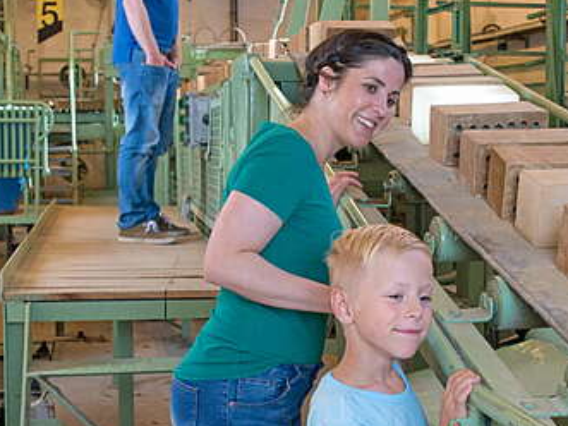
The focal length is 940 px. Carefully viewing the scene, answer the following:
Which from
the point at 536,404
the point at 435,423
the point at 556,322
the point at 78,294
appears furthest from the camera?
the point at 78,294

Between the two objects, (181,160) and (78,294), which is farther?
(181,160)

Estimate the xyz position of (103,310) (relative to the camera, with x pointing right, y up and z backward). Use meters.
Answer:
(-0.78, -0.42, -4.08)

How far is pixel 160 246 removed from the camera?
513 centimetres

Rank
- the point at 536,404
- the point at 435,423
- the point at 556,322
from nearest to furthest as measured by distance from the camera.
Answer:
1. the point at 536,404
2. the point at 556,322
3. the point at 435,423

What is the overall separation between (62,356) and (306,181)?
6.45 metres

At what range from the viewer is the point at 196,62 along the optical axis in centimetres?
782

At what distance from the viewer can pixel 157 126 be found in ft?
15.5

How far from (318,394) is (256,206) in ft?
1.24

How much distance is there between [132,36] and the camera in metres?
4.56

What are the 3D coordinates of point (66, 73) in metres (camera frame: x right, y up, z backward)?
(-4.53, 2.91, -19.49)

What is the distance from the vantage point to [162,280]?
424 cm

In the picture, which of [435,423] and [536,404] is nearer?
[536,404]

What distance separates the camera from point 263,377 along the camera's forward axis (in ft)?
6.46

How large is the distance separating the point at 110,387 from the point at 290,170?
5611 mm

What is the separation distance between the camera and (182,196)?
754 centimetres

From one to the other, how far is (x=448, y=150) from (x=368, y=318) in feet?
5.29

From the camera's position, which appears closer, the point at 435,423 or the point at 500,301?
the point at 500,301

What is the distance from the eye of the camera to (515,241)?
8.46 ft

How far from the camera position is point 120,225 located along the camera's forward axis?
529 centimetres

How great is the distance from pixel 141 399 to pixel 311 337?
507 centimetres

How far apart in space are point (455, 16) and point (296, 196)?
6916mm

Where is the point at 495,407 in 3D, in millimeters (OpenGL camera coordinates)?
(333, -307, -1493)
